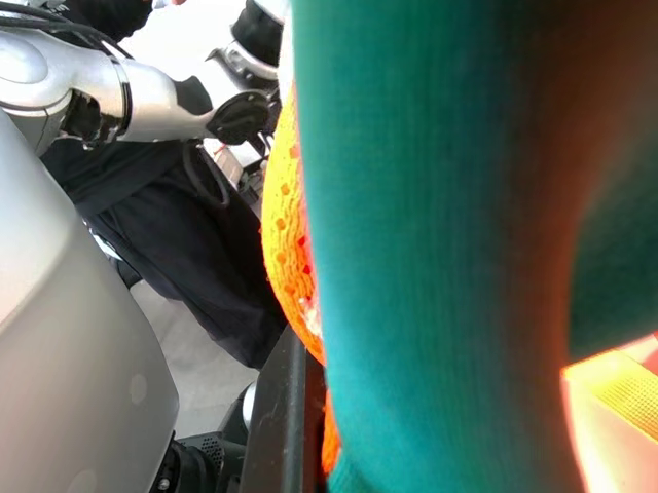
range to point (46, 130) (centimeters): 27.6
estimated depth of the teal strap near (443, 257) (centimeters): 6.1
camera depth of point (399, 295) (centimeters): 6.2
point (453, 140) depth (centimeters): 5.9
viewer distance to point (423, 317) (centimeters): 6.2
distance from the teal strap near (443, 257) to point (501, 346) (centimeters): 1.7
